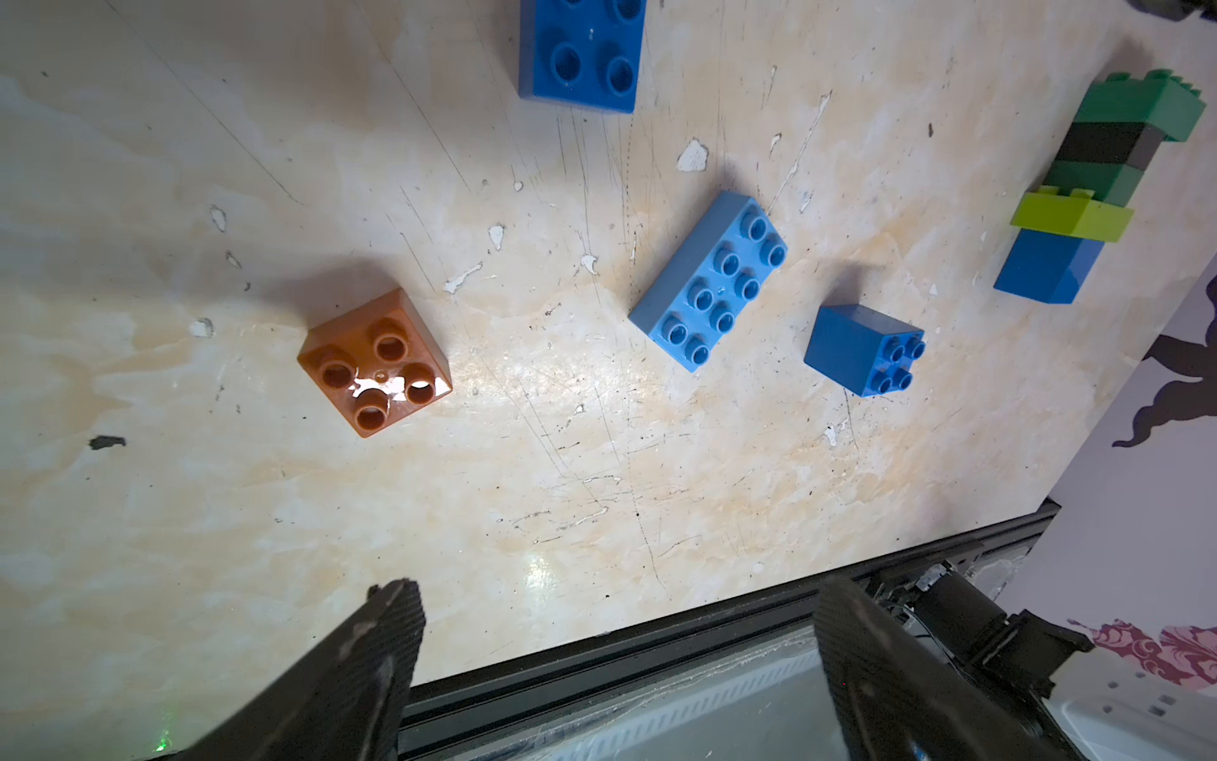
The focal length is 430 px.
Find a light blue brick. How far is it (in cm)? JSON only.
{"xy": [733, 249], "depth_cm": 16.6}
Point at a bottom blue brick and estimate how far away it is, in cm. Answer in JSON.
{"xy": [1049, 262], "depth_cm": 26.5}
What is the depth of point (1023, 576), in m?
0.636
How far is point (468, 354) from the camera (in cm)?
15.9
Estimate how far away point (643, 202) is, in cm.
16.3
